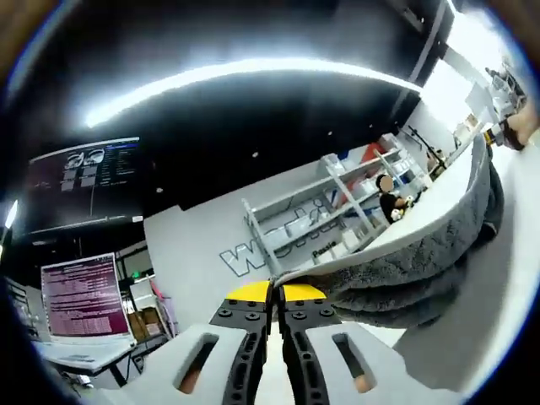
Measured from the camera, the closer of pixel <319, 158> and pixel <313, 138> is pixel <313, 138>.
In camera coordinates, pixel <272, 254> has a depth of 2.05 m.
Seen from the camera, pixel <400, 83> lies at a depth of 2.34 m.
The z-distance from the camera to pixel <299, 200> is 2.94 m.
